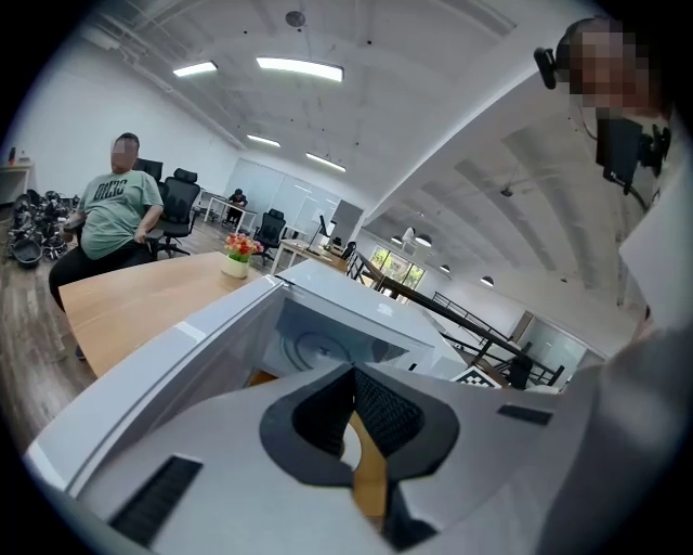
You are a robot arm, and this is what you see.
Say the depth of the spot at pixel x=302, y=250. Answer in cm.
207.9 cm
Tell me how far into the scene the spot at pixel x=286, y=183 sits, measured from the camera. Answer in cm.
452.6 cm
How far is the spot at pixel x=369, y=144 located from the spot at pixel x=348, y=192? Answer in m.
1.843 m
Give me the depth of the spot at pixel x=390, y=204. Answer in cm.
303.0 cm
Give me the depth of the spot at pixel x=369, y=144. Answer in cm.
307.2 cm
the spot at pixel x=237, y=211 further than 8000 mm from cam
nope
